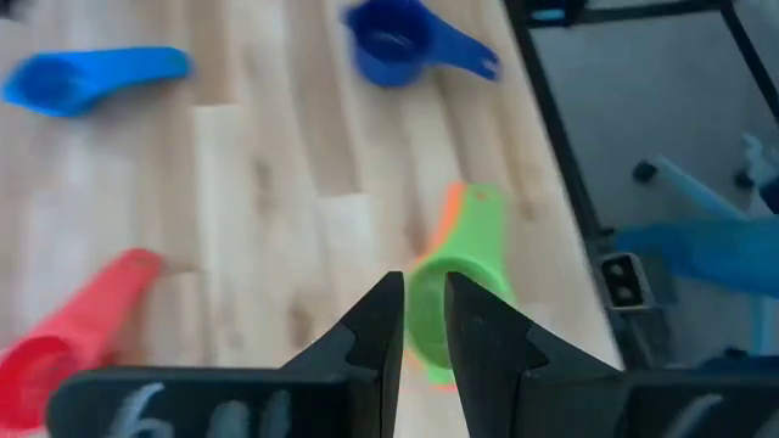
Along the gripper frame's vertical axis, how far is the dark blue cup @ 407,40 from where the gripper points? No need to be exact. Up by 9 cm.
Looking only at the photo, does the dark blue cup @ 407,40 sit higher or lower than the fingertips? Higher.
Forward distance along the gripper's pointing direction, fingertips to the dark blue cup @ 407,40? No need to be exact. Approximately 32 cm.
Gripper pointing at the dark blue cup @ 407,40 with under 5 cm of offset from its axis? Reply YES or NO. NO.
